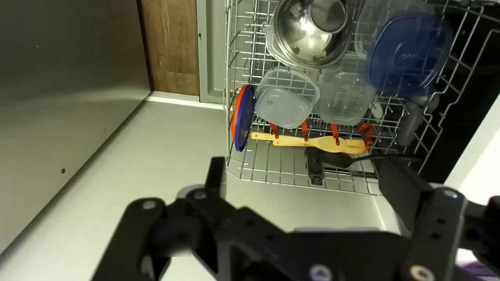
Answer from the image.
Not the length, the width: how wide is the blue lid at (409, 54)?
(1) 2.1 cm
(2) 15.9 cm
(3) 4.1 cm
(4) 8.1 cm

(2) 15.9 cm

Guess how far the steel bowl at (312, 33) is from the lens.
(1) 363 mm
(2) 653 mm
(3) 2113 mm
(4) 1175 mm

(2) 653 mm

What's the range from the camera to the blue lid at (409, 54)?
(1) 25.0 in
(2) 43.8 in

(1) 25.0 in

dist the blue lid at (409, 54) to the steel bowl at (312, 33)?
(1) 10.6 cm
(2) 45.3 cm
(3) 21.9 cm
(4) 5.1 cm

(3) 21.9 cm

